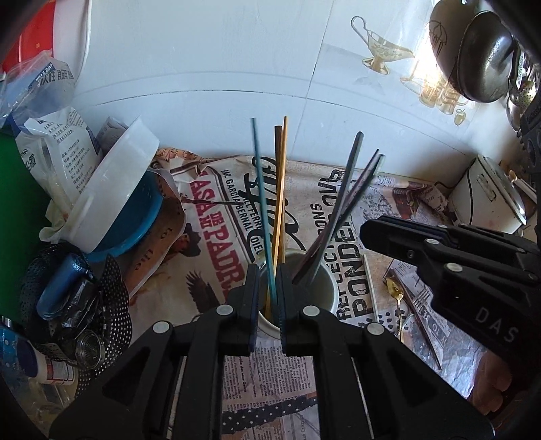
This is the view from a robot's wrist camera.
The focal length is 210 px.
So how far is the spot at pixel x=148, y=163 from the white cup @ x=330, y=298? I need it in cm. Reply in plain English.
Straight line: 22.8 centimeters.
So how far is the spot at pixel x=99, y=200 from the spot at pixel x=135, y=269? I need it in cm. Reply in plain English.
Straight line: 11.6 centimeters.
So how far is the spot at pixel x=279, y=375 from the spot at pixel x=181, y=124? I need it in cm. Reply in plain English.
Straight line: 37.6 centimeters.
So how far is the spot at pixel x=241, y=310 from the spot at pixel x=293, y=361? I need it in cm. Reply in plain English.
Straight line: 19.8 centimeters.
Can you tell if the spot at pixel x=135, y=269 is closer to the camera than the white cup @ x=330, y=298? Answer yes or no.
no
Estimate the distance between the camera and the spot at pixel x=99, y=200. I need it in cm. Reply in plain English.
It's 14.1 centimeters away.
